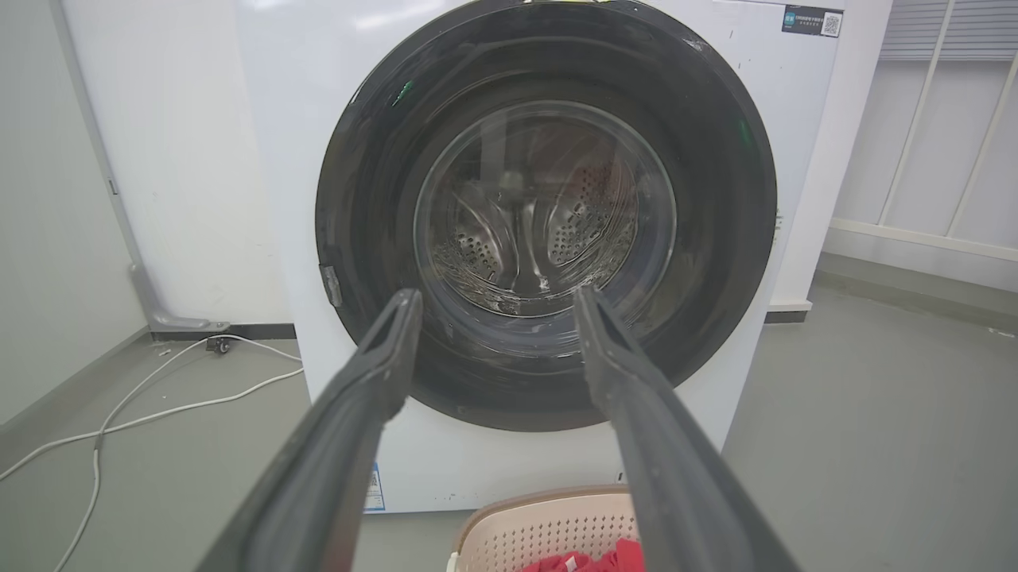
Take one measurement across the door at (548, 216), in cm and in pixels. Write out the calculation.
Real size ~ 47.7 cm
Edges: (315, 216), (775, 216)
Apparent size = 775 - 315 = 460 px
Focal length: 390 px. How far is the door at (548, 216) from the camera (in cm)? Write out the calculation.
Distance = focal length * real size / apparent size = 390 * 47.7 / 460 = 40.4 cm
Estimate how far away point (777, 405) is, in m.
0.893
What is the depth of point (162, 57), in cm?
83.4
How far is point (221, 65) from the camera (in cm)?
85.0
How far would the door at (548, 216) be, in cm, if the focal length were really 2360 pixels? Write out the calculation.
Distance = focal length * real size / apparent size = 2360 * 47.7 / 460 = 244.7 cm
